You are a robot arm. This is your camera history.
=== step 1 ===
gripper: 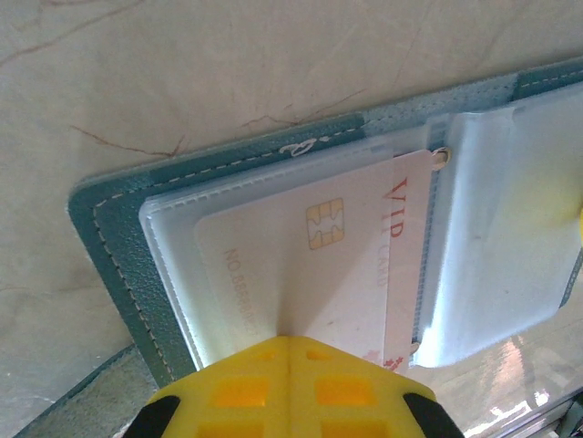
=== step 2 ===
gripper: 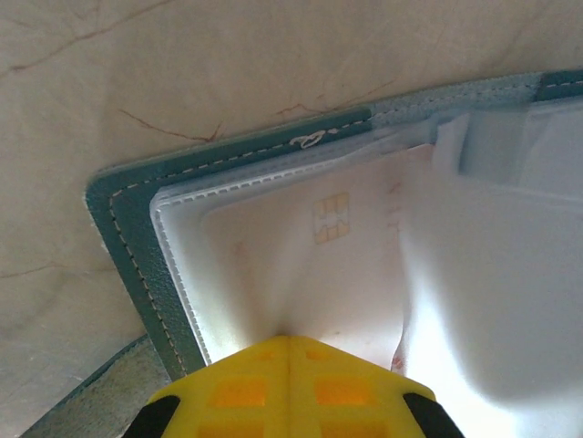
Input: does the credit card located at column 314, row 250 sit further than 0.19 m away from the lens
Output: no
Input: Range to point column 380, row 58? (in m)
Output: about 0.073 m
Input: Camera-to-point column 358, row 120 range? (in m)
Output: about 0.076 m
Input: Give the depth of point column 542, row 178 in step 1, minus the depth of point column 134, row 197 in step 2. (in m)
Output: 0.029 m
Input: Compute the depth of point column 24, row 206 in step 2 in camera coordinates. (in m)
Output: about 0.062 m
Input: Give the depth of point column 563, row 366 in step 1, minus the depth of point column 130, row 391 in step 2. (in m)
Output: 0.137 m
